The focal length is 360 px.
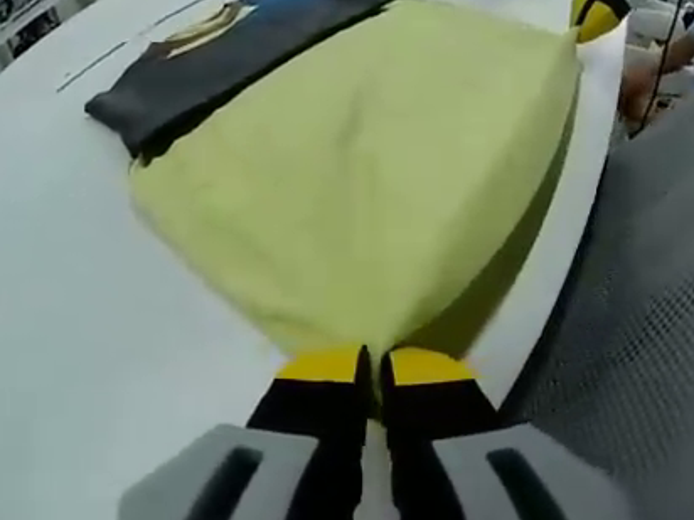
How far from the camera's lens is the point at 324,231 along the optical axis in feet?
0.549

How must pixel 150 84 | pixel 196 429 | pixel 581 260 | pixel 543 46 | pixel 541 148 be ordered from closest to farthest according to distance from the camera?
pixel 196 429 < pixel 581 260 < pixel 541 148 < pixel 543 46 < pixel 150 84

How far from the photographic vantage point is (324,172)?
185mm

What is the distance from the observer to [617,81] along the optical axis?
0.228 meters

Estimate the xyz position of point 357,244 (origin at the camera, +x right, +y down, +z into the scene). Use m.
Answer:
(0.005, -0.007, 0.160)

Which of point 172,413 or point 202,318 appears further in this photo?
point 202,318

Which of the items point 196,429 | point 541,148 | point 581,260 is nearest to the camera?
point 196,429

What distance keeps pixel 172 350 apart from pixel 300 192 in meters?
0.106

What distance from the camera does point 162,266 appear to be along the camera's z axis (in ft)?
0.599

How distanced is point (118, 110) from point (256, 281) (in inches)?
9.22

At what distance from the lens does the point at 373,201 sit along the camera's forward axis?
0.171 metres

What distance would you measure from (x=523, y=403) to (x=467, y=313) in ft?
0.162

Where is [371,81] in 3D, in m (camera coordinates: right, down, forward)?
(0.016, -0.124, 0.226)

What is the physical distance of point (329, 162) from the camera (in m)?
0.188

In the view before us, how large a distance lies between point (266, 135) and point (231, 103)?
62 millimetres

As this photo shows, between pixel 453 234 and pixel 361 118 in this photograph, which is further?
pixel 361 118

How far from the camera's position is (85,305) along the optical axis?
0.174 meters

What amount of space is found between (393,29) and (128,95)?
26.3cm

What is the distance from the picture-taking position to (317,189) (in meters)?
0.180

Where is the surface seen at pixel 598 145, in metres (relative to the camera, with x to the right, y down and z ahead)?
(0.175, -0.073, 0.193)

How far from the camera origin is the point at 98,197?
217mm

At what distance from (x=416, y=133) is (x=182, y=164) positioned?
0.151 meters

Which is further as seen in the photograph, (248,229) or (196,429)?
(248,229)
